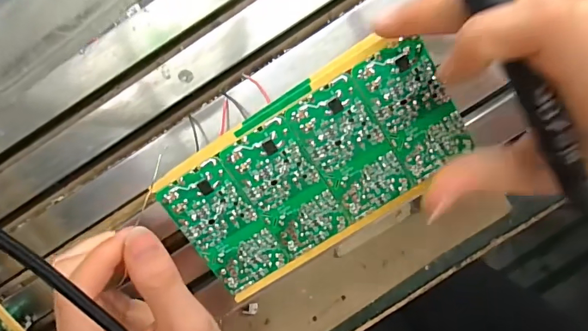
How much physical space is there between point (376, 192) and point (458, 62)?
4.11 inches

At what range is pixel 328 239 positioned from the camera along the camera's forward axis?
0.248 meters

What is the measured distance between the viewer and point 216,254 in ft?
0.801

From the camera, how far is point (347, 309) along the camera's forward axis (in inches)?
12.74

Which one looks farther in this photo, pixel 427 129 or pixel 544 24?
pixel 427 129

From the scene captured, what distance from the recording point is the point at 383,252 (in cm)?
32.4

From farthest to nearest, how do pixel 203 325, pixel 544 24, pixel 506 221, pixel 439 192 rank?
pixel 506 221, pixel 203 325, pixel 439 192, pixel 544 24

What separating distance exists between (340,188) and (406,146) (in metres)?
0.043

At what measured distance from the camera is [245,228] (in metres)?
0.242

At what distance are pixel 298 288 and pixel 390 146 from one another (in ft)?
0.483

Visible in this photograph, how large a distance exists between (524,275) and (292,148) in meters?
1.010

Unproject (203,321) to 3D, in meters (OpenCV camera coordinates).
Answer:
(-0.047, 0.081, 0.225)

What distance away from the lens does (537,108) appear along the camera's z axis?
0.161 meters

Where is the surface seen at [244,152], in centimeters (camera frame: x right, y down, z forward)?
(-2.7, -0.7, 23.1)

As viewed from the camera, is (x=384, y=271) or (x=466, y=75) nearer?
(x=466, y=75)

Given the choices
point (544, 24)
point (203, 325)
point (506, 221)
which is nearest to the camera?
point (544, 24)

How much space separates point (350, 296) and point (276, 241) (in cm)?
10.9

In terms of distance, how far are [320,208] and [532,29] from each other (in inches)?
5.49

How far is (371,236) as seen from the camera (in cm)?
32.4

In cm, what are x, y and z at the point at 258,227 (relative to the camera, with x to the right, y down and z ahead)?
(-2.0, 3.5, 24.2)

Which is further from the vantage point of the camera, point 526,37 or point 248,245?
point 248,245

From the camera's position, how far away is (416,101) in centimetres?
23.2

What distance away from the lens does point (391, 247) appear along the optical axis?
1.058 feet
